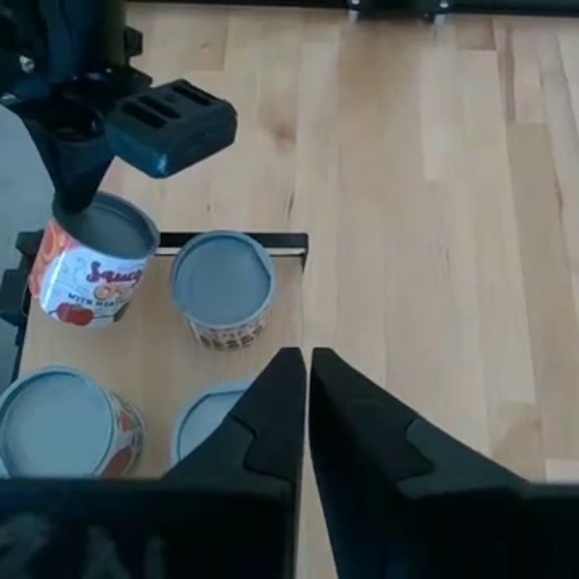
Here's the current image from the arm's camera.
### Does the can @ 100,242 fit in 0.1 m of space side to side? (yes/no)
Yes.

